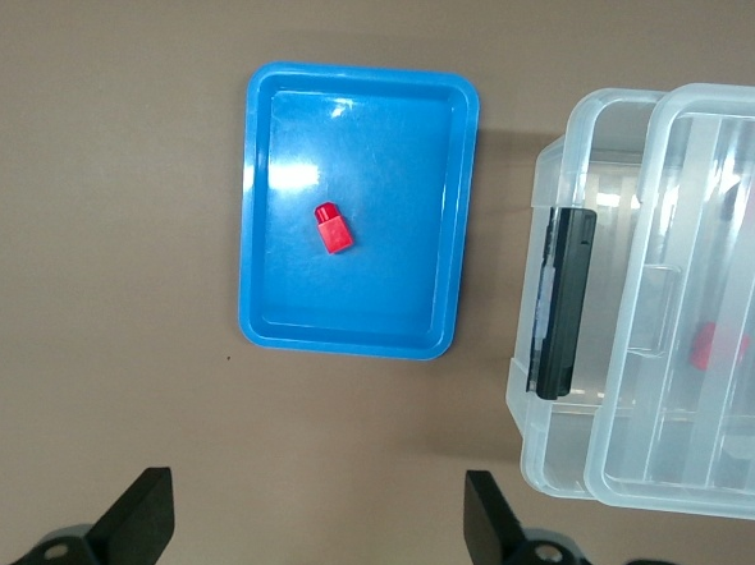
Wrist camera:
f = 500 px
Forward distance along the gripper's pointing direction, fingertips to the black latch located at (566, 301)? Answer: Around 11.4 in to go.
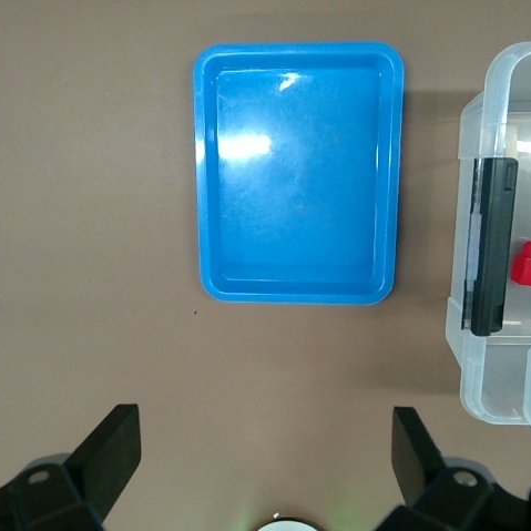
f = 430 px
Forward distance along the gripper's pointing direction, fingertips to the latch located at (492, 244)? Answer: Around 10.3 in to go.
